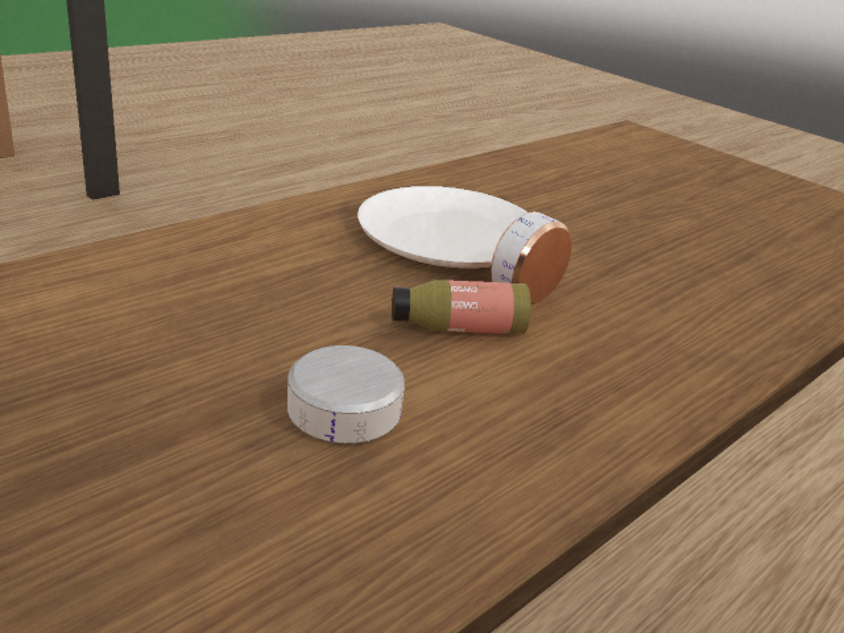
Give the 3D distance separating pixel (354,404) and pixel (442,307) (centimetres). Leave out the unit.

16.7

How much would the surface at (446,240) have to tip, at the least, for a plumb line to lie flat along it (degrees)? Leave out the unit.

90

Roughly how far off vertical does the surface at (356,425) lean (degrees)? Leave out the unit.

0

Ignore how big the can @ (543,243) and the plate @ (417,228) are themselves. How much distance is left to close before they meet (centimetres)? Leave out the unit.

1.7

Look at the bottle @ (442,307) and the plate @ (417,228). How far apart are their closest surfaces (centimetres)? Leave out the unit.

6.6

